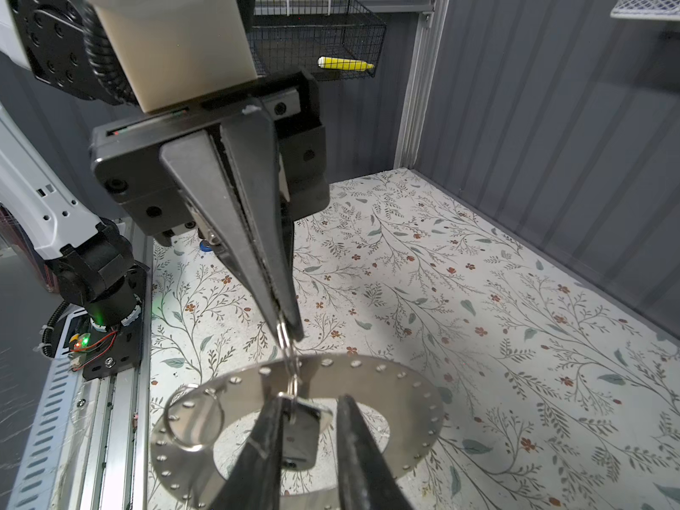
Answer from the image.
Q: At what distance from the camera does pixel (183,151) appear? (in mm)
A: 103 mm
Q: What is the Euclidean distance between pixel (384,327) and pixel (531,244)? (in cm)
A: 42 cm
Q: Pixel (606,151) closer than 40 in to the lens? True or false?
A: true
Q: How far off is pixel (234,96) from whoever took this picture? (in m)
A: 0.12 m
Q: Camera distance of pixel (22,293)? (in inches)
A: 18 in
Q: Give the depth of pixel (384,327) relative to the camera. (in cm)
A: 45 cm
